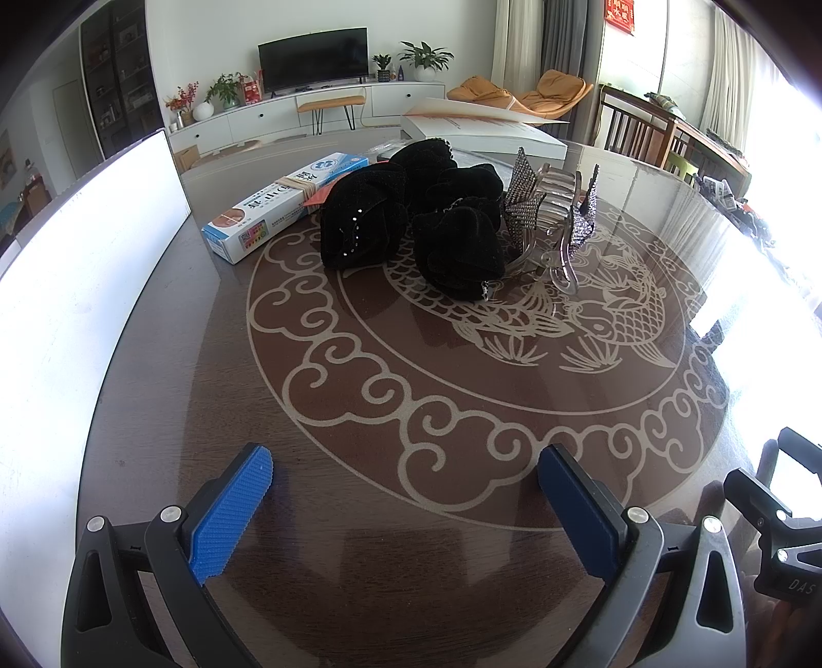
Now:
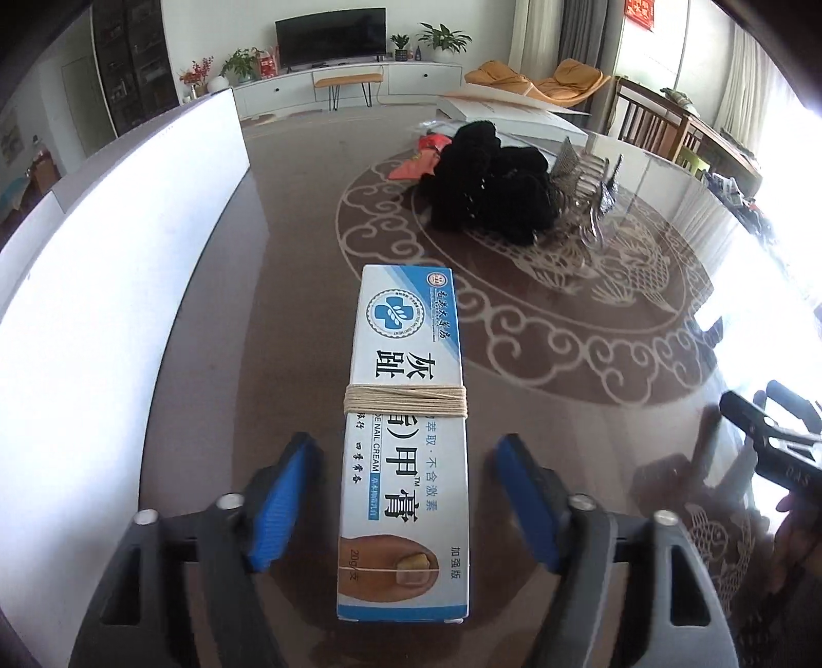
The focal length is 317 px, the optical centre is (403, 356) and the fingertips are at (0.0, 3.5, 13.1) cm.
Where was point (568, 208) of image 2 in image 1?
[532, 246]
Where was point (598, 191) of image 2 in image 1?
[569, 217]
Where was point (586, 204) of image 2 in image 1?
[558, 233]
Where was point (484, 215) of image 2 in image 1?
[417, 265]
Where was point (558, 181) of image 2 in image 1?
[515, 208]
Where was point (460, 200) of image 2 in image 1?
[384, 251]
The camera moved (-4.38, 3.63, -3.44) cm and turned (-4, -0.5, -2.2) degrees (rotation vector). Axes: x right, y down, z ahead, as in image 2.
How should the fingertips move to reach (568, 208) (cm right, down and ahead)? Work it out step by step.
In image 1: (532, 246)
Lens distortion: too large to triangulate
Depth ~ 18.9 cm
Right of the camera ~ 12.0 cm
Down from the camera ~ -10.7 cm
Offset = (right, down, depth) - fingertips = (12.0, -10.7, 18.9) - (0.0, 3.5, 13.1) = (12.0, -14.2, 5.8) cm
Is that point where the fingertips would close? no
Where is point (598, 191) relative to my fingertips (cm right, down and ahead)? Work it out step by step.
In image 1: (569, 217)
Lens distortion: too large to triangulate
Depth ~ 17.3 cm
Right of the camera ~ 14.0 cm
Down from the camera ~ -11.8 cm
Offset = (right, down, depth) - fingertips = (14.0, -11.8, 17.3) - (0.0, 3.5, 13.1) = (14.0, -15.3, 4.2) cm
Is that point where the fingertips would close? no
